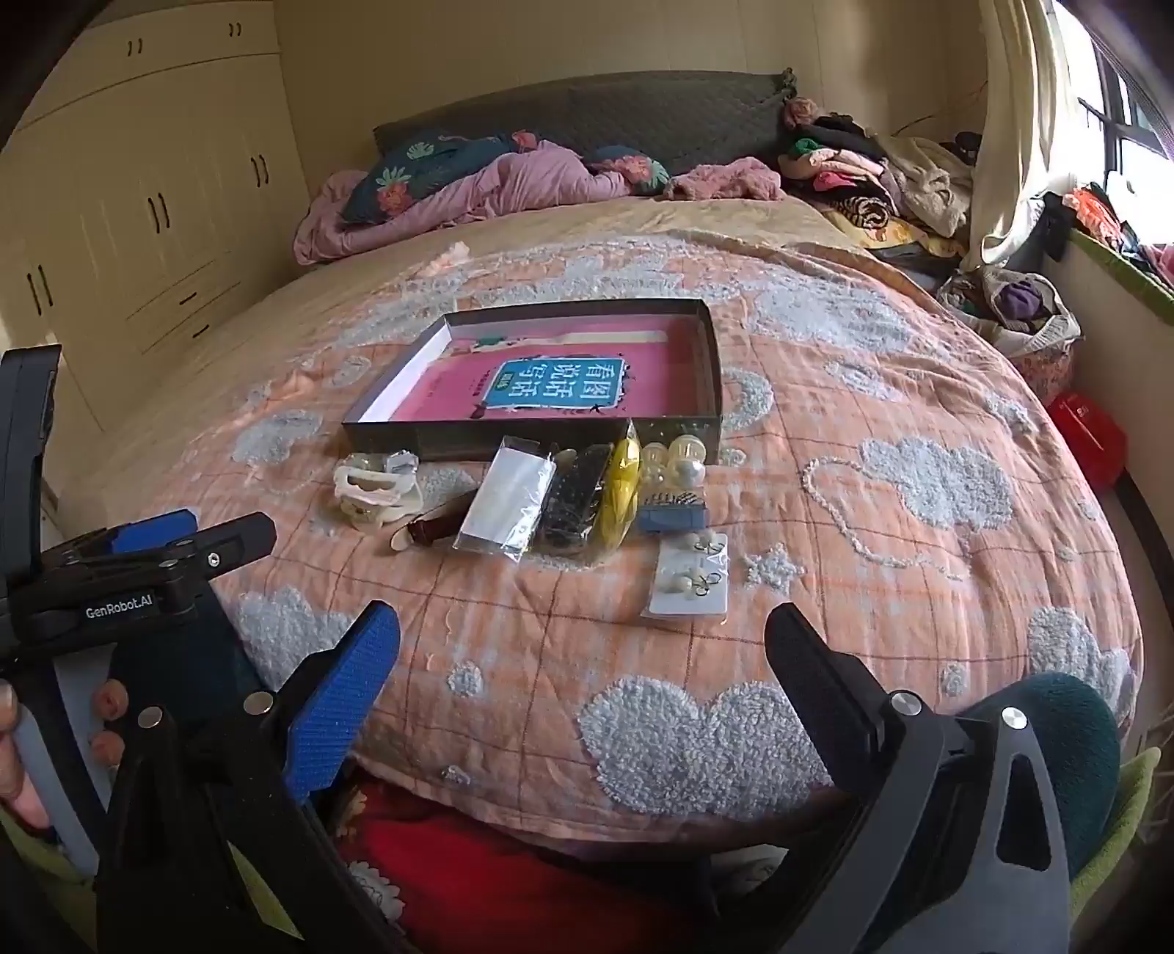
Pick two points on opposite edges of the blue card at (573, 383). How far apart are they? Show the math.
Physical size ≈ 12.4 cm
Endpoints: (490, 383), (621, 383)
Apparent size = 621 - 490 = 131 px
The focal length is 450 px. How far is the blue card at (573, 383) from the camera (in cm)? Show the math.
Depth = focal length * physical size / apparent size = 450 * 12.4 / 131 = 42.6 cm
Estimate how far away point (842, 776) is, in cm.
6.4
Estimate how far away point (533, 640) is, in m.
0.234
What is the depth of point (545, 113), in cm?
160.7
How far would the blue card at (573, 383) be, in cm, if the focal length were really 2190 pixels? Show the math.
Depth = focal length * physical size / apparent size = 2190 * 12.4 / 131 = 207.3 cm
